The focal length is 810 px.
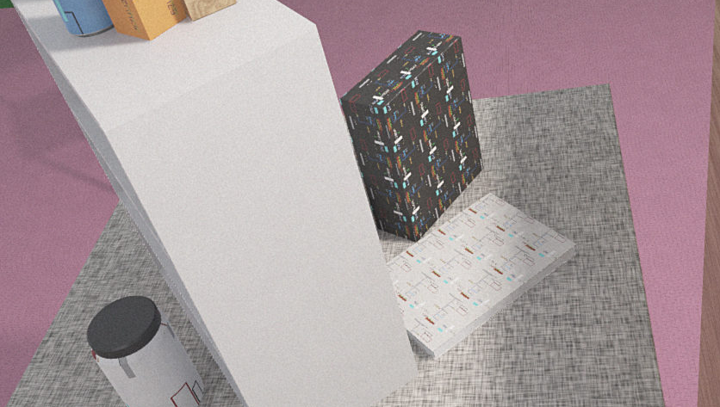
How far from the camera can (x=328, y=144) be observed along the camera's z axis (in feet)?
2.127

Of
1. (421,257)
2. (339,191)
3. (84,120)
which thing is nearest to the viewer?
(339,191)

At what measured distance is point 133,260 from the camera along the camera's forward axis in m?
1.108

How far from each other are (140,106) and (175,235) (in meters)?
0.105

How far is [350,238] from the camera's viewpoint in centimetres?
70.8

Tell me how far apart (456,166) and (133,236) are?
0.472m

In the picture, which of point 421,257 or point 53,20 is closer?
point 53,20

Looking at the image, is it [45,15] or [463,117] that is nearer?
[45,15]

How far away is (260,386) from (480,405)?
0.726ft

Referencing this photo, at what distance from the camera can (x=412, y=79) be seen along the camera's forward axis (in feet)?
2.982

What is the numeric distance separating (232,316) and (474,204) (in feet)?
1.392

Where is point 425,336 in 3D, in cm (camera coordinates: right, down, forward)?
(6.9, 14.2, 86.3)

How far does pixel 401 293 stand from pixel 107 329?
321 mm

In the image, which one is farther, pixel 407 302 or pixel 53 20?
pixel 407 302

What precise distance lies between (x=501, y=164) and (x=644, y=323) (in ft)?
1.059

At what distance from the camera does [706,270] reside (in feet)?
4.444

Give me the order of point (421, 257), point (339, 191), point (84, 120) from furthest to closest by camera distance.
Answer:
1. point (421, 257)
2. point (84, 120)
3. point (339, 191)

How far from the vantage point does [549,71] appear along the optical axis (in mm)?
2799

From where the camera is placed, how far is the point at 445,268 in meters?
0.935

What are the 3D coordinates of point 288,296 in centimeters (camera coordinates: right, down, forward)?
(-6.2, 8.1, 70.2)

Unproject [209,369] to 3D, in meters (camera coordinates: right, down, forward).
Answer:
(-0.171, 0.189, 0.920)

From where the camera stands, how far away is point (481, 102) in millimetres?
1204

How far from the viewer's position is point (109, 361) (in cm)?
79.9
